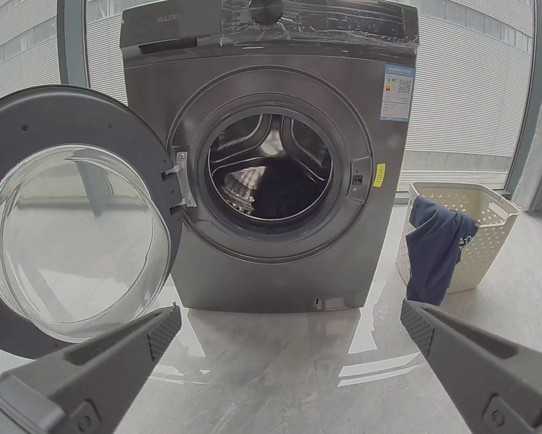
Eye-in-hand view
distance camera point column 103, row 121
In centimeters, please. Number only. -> 29.4
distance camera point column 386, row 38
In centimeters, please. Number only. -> 31.5
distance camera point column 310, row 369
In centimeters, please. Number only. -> 57.3
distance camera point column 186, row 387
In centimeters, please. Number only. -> 53.0
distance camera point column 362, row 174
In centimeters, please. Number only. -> 47.8
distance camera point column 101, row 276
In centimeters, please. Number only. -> 35.4
